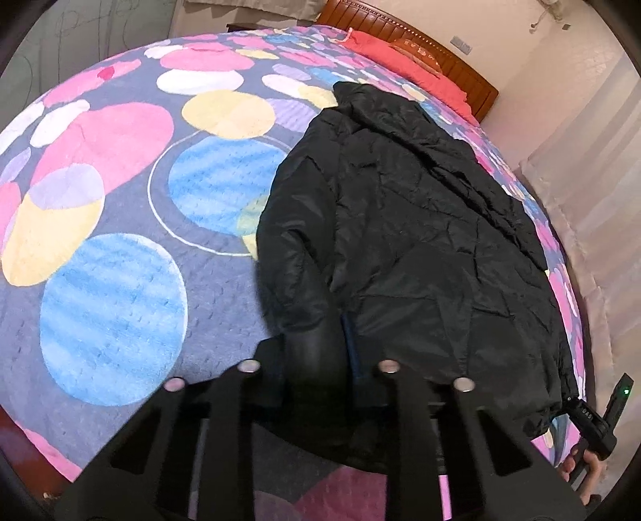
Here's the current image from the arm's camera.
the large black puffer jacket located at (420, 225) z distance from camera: 22.6cm
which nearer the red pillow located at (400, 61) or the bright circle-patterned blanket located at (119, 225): the bright circle-patterned blanket
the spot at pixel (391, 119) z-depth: 30.4cm
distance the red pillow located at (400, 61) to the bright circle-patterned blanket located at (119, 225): 156.1cm
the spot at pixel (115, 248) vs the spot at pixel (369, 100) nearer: the spot at pixel (115, 248)
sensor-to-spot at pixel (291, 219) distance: 13.9cm
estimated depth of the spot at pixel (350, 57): 79.5cm
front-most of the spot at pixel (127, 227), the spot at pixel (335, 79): the spot at pixel (127, 227)
